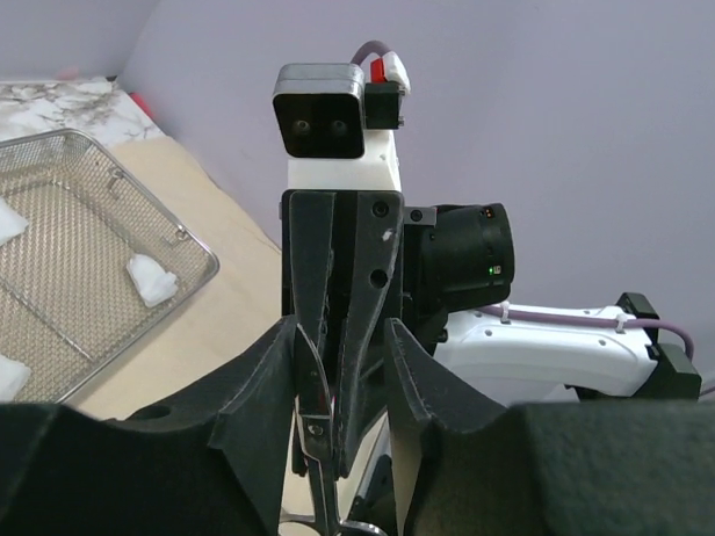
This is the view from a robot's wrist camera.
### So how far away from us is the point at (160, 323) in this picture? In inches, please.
Around 22.1 inches.

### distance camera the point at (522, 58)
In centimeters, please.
Around 61.6 centimeters.

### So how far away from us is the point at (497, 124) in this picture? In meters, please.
Around 0.659 meters.

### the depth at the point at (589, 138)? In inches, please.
Around 24.8 inches.

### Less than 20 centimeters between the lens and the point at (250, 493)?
Yes.

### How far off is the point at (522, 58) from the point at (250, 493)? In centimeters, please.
Around 67.5 centimeters.

